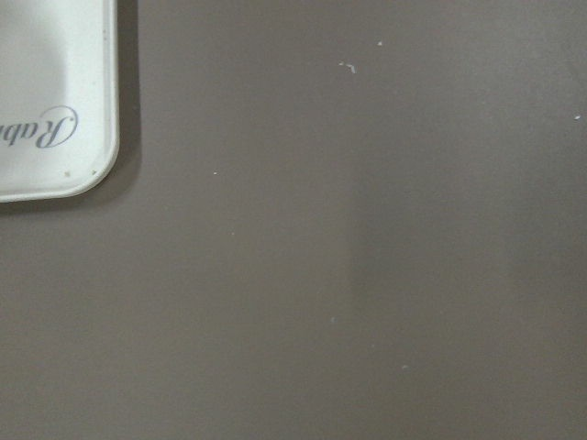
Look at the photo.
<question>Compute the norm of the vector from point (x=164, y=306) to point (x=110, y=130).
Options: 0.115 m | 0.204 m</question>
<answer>0.115 m</answer>
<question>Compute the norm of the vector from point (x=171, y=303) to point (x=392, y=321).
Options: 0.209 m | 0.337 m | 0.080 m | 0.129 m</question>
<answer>0.129 m</answer>
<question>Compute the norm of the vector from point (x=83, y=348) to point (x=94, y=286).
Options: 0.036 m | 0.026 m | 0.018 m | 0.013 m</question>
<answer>0.036 m</answer>
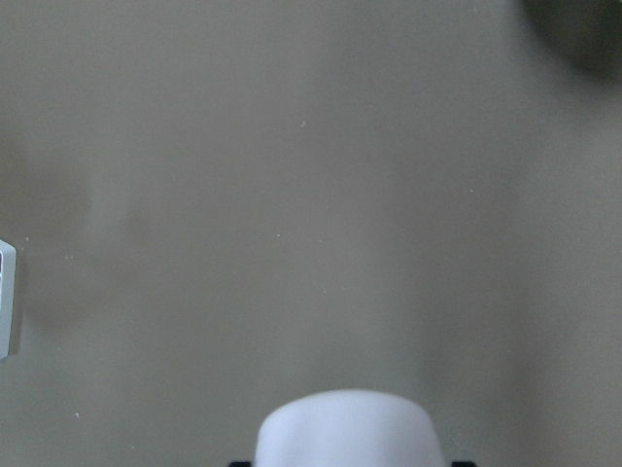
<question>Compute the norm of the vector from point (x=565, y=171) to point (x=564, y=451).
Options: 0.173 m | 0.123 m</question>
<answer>0.173 m</answer>
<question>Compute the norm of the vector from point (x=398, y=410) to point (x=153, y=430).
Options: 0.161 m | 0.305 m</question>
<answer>0.305 m</answer>
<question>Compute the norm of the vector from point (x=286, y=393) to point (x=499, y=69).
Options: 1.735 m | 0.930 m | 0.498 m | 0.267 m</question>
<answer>0.267 m</answer>
